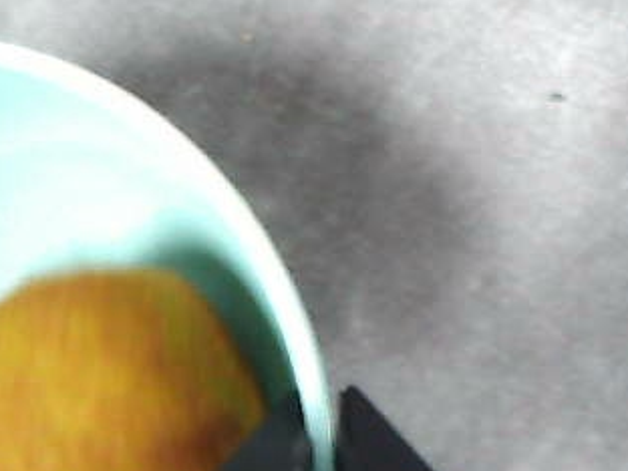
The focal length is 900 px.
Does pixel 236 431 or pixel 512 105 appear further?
pixel 512 105

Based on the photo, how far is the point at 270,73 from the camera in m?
0.173

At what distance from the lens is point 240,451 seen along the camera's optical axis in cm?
10.3

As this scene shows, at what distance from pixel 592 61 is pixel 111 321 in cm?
9.5

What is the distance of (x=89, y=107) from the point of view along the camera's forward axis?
0.117 metres

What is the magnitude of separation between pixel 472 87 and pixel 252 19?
45 millimetres

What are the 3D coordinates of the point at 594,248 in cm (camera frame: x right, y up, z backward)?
(4.9, -0.2, -15.8)

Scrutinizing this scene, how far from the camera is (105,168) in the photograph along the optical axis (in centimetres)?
14.3

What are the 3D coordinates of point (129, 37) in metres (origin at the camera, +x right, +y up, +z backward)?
(-0.037, 0.040, -0.180)

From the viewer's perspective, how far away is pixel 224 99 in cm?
17.5

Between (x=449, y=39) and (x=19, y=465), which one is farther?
(x=449, y=39)

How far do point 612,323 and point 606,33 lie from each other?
0.168ft

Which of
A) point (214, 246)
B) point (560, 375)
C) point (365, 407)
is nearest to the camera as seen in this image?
point (365, 407)

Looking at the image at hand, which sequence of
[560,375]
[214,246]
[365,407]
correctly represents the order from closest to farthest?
[365,407] → [214,246] → [560,375]

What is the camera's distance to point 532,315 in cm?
15.9

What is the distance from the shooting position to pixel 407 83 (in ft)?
0.549

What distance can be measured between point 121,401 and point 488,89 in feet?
0.283

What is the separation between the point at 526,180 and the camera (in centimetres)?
16.1

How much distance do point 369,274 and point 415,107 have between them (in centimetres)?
3.2

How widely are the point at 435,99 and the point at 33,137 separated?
0.234 ft

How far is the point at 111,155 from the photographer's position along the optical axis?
0.460 ft

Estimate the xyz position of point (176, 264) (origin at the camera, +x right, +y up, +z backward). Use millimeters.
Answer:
(-22, -5, -147)

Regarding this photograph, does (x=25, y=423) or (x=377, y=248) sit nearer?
(x=25, y=423)
